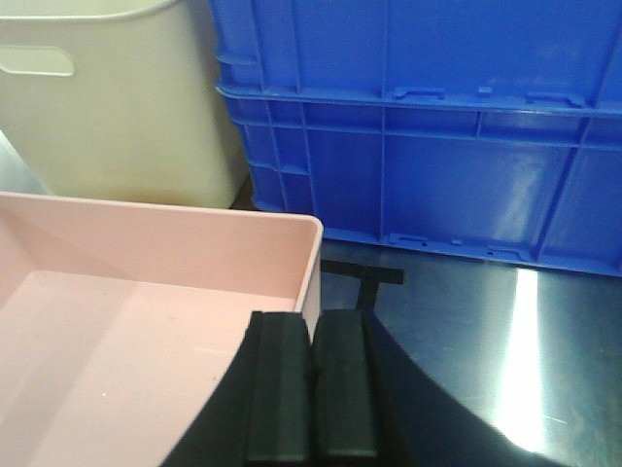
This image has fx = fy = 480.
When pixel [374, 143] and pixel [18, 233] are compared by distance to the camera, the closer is pixel [374, 143].
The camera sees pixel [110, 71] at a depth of 38.1 cm.
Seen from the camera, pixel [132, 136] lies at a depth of 42.8 cm.
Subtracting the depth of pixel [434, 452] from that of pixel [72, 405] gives 31.5 cm.
